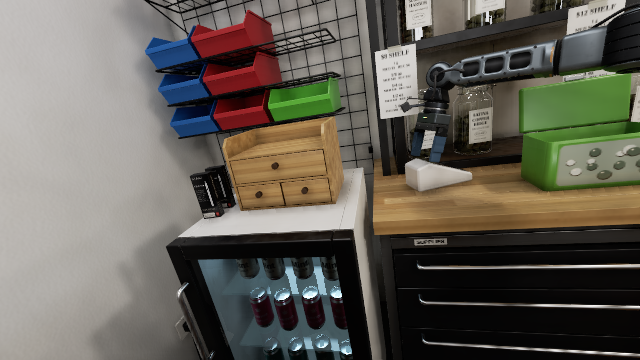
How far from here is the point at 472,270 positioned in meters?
0.625

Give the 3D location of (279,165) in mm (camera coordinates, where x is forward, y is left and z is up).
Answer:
(639, 102, 36)

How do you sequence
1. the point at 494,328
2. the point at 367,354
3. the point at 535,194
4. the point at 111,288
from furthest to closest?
the point at 111,288 → the point at 494,328 → the point at 535,194 → the point at 367,354

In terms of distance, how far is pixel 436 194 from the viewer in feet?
2.412

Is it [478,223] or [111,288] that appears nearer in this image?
[478,223]

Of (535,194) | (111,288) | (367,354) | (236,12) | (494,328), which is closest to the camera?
(367,354)

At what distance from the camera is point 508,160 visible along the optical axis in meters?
0.855

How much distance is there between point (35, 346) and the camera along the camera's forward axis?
2.156 ft

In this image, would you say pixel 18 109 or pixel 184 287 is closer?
pixel 184 287

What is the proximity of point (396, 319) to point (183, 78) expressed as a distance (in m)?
1.261

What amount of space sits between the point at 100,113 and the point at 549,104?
1.373 meters

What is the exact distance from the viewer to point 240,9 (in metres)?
1.129

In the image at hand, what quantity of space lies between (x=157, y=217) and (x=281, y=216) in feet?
2.315

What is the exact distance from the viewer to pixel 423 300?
69.0 centimetres

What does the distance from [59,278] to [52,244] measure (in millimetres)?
99

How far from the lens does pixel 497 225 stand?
1.930ft

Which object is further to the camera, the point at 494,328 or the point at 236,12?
the point at 236,12

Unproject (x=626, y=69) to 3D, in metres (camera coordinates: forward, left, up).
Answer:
(0.449, -0.539, 0.194)

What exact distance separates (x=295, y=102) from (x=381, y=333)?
93.7cm

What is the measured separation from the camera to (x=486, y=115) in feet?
2.878

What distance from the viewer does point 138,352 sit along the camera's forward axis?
0.913m

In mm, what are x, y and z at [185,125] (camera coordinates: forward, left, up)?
(1032, 545, 221)

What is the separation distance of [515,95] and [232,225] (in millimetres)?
1168
